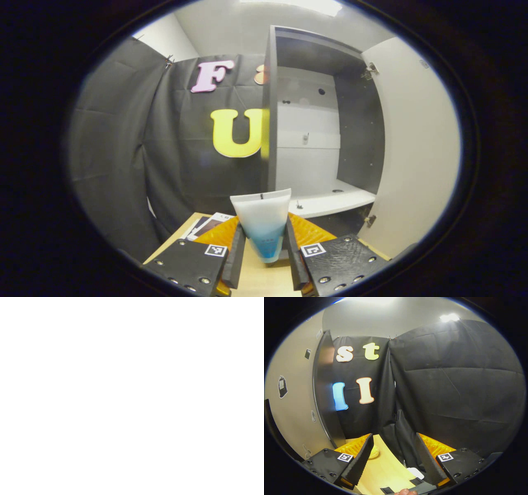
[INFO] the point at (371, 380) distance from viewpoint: 33.6 inches
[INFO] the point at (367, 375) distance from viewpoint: 32.5 inches
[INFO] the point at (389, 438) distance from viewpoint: 35.2 inches
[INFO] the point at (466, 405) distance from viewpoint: 15.2 inches
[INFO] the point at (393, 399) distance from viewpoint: 34.7 inches
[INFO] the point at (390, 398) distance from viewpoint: 34.6 inches
